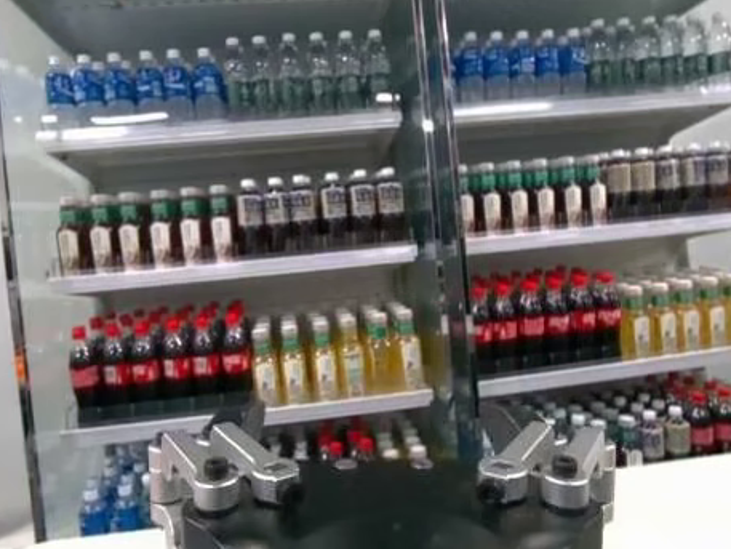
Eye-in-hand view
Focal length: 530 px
What's the depth of point (472, 4) in this frame? Answer: About 4.9 feet.
How far from the camera would you say point (674, 5) is? Answer: About 5.4 feet.
How far does point (467, 229) lie from the point of view of this shot? Answer: About 4.6 feet.
does point (536, 12) sit further than 2.8 feet away from the lens
Write 1 for yes and 0 for no. Answer: 1
what is distance of point (111, 364) to the camera Answer: About 4.0 feet.
Let me know the depth of point (495, 292). Answer: About 4.6 feet.
What's the camera's distance to point (595, 362)? Answer: About 4.6 feet.
